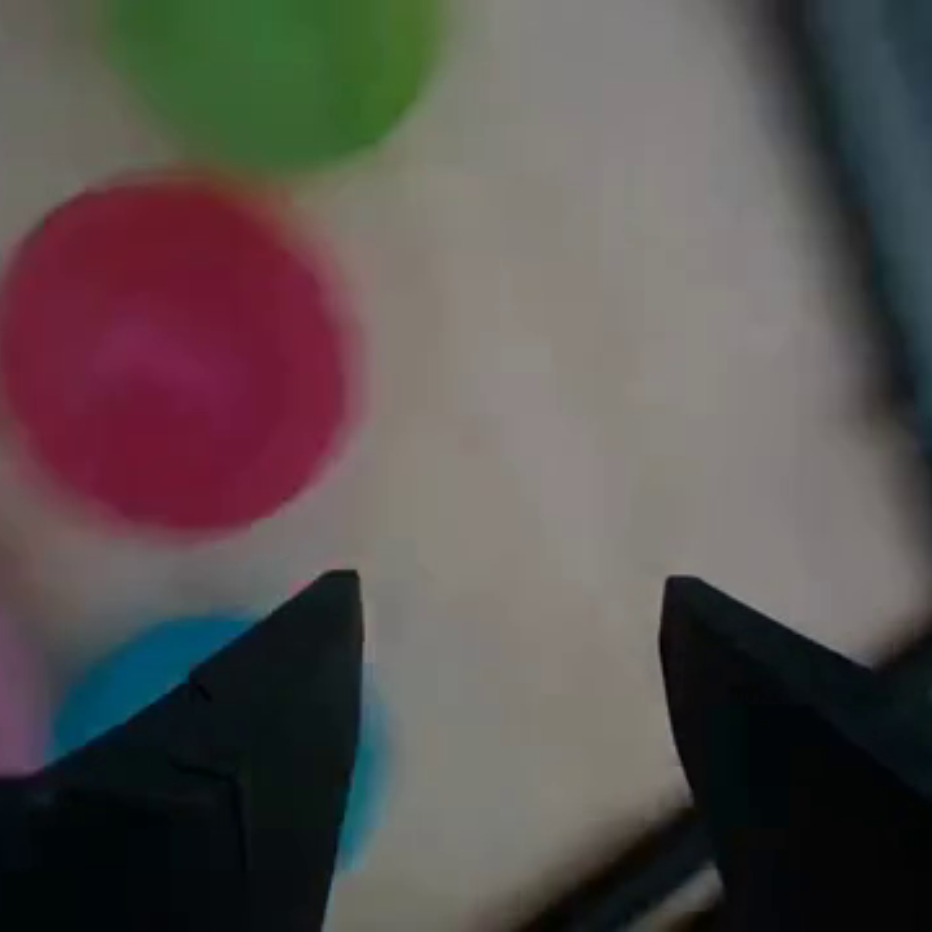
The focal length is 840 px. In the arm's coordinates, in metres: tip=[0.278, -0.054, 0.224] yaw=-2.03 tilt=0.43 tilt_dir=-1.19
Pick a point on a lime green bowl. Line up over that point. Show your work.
Lime green bowl: pixel (280, 81)
Where the gripper would land: (276, 490)
Offset right in the picture ≈ 0.000 m
Offset up in the picture ≈ 0.157 m
Picture right, in the arm's axes = (cos(yaw), sin(yaw)) = (cos(-2.03), sin(-2.03)) = (-0.443, -0.896)
Picture up, in the arm's axes = (-sin(yaw), cos(yaw)) = (0.896, -0.443)
Move = offset right × picture right + offset up × picture up = 0.000 × (-0.443, -0.896) + 0.157 × (0.896, -0.443) = (0.141, -0.070) m
New position = tip + move = (0.278, -0.054) + (0.141, -0.070) = (0.419, -0.124) m
Distance to move = √(0.141² + (-0.070)²) = 0.157 m
Lined up to begin with (within 0.02 m)? 0.157 ≥ 0.02, so no
